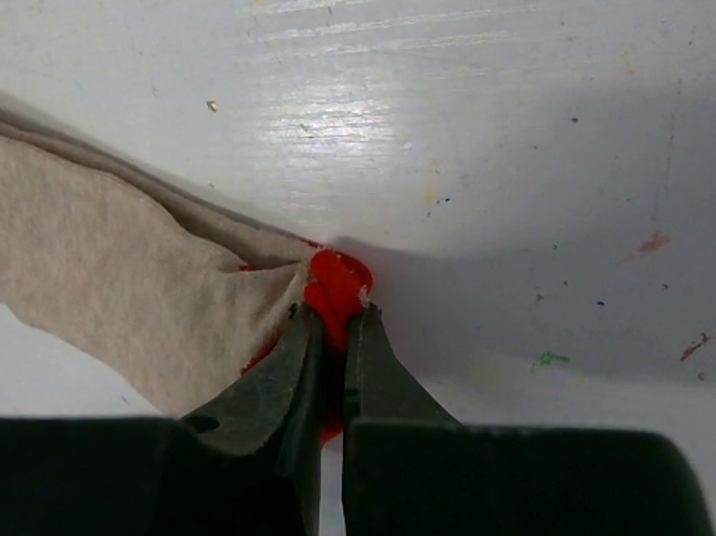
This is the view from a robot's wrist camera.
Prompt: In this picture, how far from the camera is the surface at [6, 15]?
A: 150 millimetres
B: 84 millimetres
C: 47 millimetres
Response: A

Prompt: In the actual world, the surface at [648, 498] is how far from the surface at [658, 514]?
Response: 1 millimetre

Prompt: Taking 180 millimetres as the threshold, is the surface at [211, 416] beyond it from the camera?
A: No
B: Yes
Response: A

